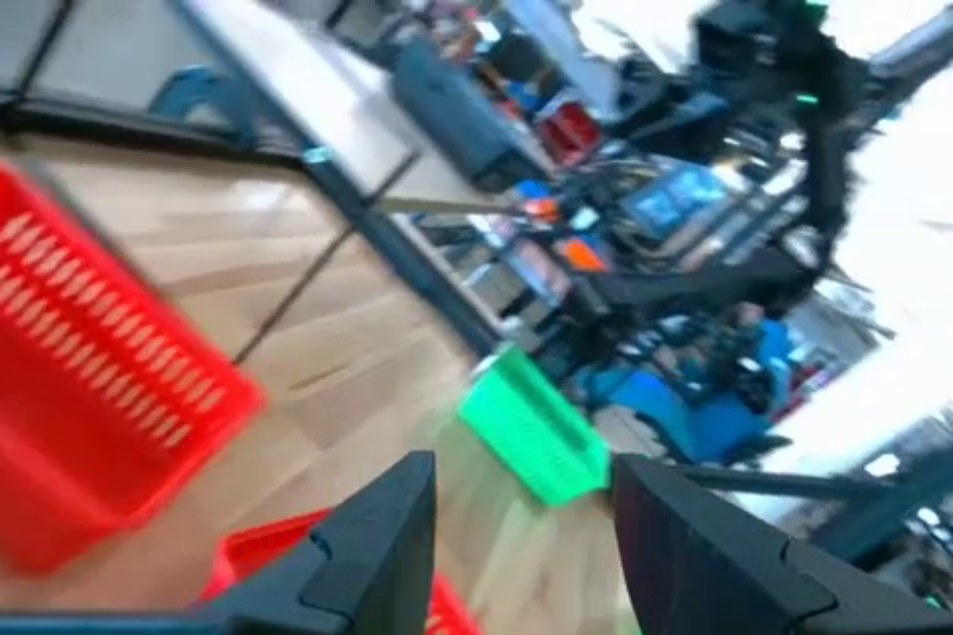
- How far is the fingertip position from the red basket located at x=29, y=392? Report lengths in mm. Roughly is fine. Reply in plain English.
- The straight-line distance between the gripper tips and the red basket located at x=29, y=392 is 268 millimetres.
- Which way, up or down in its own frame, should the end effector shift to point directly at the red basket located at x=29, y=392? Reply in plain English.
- In the tool frame, pointing straight at the red basket located at x=29, y=392 requires the gripper to move down.
